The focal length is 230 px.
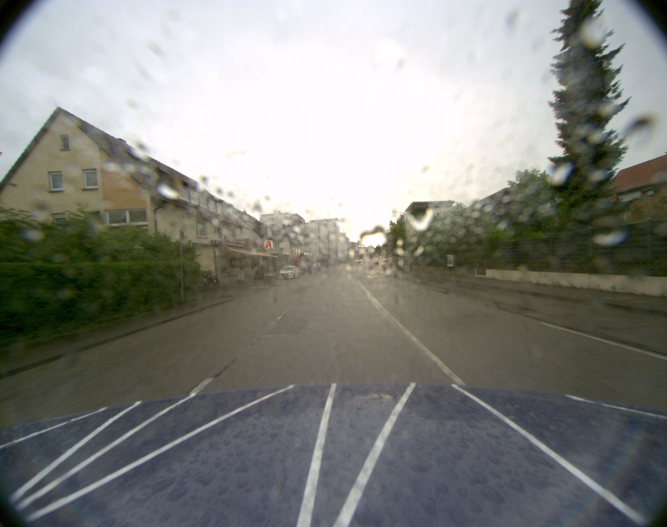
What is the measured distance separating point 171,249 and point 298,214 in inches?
2668

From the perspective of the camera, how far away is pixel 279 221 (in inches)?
2881

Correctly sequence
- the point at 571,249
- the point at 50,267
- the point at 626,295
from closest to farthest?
the point at 50,267 < the point at 626,295 < the point at 571,249

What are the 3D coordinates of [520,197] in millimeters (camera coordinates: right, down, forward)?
(25143, -9288, 31716)

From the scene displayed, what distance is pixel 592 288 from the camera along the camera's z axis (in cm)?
924

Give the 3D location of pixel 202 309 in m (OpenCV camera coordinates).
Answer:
(-5.17, 1.68, 9.13)

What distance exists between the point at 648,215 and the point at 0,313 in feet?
79.8

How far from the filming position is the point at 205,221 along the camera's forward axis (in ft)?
67.0

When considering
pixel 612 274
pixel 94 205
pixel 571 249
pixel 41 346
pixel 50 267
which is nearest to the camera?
pixel 41 346

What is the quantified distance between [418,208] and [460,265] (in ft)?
177

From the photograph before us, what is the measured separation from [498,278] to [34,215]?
29739 millimetres

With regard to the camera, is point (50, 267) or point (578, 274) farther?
point (578, 274)

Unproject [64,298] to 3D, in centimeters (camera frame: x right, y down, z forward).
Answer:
(-641, 78, 556)

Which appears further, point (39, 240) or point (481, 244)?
point (481, 244)

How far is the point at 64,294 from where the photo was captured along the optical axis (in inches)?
219

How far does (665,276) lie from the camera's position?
7.38 meters

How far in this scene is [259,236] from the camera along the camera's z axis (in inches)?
1338

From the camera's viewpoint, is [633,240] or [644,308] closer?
[644,308]

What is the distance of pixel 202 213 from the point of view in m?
19.1

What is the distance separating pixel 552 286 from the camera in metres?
11.0

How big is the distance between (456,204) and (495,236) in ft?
40.8

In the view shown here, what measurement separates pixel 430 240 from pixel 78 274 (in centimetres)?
2621

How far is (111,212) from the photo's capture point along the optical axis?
14772mm
